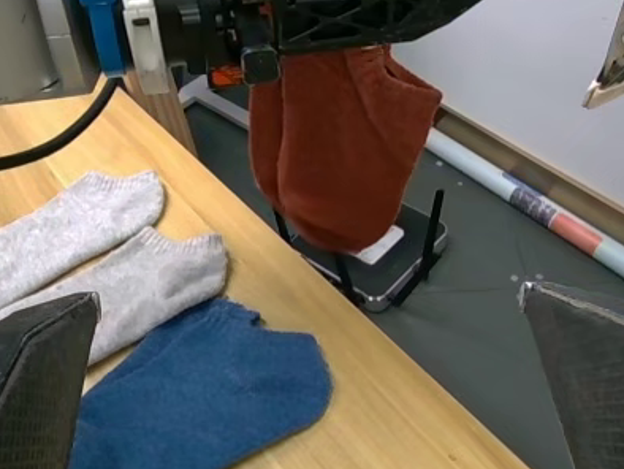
the depth at the point at (x=15, y=206)? -> 0.498m
Less than 0.91m from the camera: is that where the point at (x=113, y=373) is? -> Yes
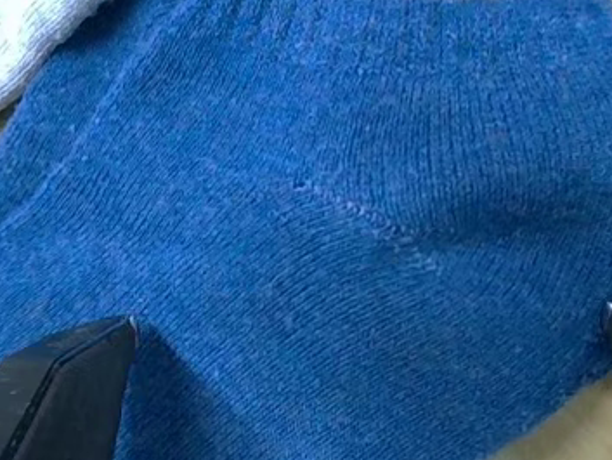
the depth at the point at (x=356, y=177)? -> 0.104m
Less than 0.07m from the camera: is that where the blue sock located at (x=335, y=316) is? -> No
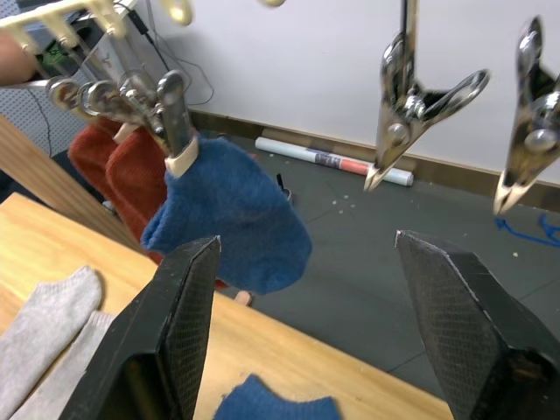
the depth at the paper roll located at (x=332, y=160)? -> 1.260m
Less than 0.32m from the camera: is that where the point at (x=98, y=204) is? -> No
